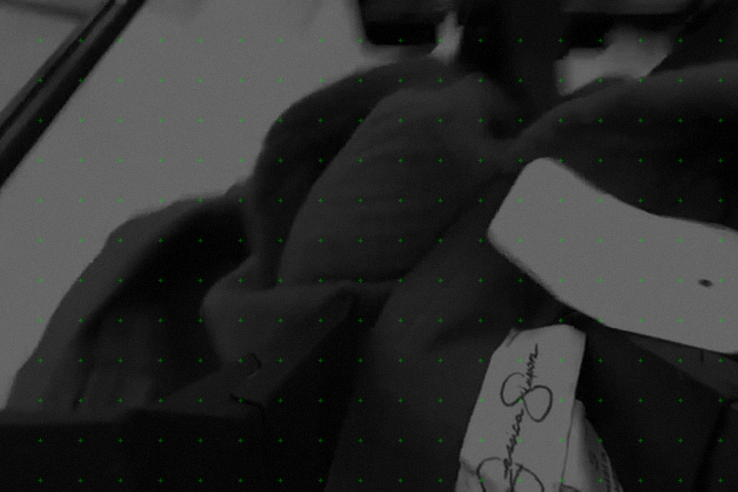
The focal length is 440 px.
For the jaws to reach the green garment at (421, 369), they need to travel 10 mm left, 1 mm down and 18 mm back.
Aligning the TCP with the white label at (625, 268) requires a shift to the right.
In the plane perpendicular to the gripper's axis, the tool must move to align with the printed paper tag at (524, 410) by 10 mm right and 4 mm down.
